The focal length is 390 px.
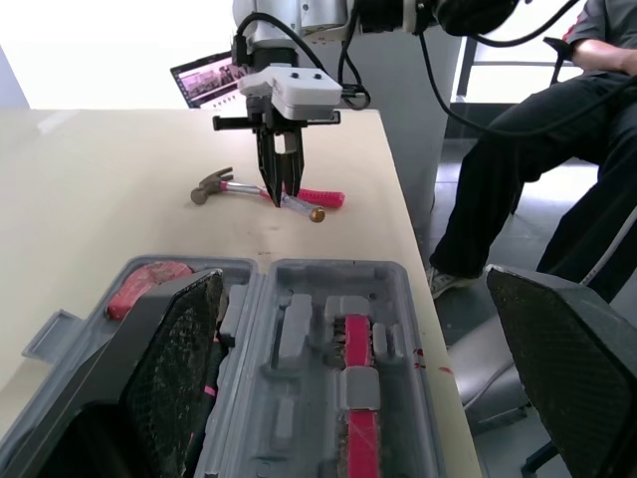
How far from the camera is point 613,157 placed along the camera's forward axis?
0.784 meters

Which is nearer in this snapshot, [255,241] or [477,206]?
[255,241]

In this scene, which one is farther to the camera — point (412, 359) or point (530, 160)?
point (530, 160)

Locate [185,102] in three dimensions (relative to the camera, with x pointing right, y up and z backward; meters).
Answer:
(-0.324, 0.330, -0.917)

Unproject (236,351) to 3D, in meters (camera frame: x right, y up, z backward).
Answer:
(-0.057, -0.072, -0.260)

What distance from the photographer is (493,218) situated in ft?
3.188

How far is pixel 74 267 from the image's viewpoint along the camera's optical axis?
0.354m

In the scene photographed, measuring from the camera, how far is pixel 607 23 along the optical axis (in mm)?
966

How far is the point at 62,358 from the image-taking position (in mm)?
253

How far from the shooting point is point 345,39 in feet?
1.101

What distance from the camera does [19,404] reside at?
0.243 m

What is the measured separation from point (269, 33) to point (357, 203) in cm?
20.1

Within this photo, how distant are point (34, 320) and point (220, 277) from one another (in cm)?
28.7

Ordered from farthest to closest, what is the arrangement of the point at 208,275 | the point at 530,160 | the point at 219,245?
the point at 530,160 → the point at 219,245 → the point at 208,275

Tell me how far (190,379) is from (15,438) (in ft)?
0.694

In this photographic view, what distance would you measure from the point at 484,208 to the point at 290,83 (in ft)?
2.675

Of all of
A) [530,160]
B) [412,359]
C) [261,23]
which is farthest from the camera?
[530,160]

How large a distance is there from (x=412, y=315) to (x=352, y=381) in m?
0.073

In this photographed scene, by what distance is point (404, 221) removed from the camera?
1.351 ft

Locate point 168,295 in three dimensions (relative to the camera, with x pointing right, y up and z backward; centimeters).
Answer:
(-2.9, -1.0, -7.4)

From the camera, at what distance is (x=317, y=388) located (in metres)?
0.253

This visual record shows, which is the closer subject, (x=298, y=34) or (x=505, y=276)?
(x=505, y=276)

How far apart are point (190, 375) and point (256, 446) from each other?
16.6cm
